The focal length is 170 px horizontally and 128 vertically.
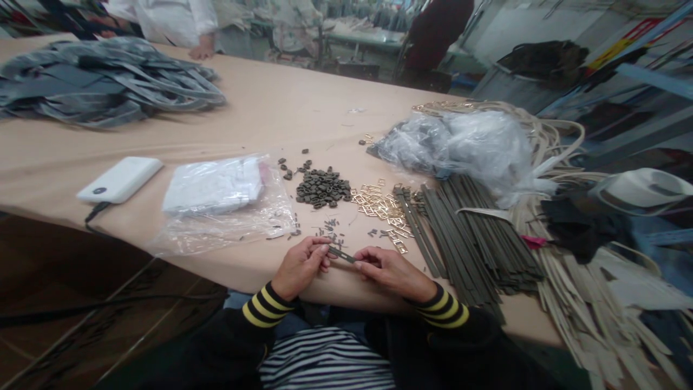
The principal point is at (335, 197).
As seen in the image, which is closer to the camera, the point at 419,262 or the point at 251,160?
the point at 419,262

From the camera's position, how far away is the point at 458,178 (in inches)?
17.64

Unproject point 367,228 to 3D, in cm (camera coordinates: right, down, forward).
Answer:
(6.7, 8.5, 35.5)

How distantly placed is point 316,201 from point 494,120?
444 mm

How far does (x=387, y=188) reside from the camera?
435mm

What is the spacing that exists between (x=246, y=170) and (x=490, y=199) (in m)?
0.553

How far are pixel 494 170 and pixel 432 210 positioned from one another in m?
0.205

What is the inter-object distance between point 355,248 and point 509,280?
0.894 feet

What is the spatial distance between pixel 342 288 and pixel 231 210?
284 millimetres

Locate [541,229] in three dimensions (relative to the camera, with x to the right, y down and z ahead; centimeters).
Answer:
(40.1, 8.3, 33.5)

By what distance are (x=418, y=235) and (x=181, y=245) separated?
0.435 m

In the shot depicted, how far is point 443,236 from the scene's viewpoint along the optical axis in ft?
1.172

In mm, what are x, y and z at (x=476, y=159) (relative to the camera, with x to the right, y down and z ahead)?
(344, -122, 419)

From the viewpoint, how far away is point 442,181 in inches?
17.43

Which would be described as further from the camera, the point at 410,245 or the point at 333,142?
the point at 333,142

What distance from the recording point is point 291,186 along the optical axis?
0.405m

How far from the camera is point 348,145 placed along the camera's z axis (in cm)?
54.0

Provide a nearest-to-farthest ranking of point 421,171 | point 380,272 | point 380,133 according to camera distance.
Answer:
1. point 380,272
2. point 421,171
3. point 380,133

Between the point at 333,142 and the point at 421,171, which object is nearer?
the point at 421,171

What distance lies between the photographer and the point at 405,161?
0.453m

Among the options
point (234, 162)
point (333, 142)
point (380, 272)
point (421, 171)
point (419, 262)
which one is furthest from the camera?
point (333, 142)

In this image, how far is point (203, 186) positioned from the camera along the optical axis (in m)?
0.336

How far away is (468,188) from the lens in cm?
42.1
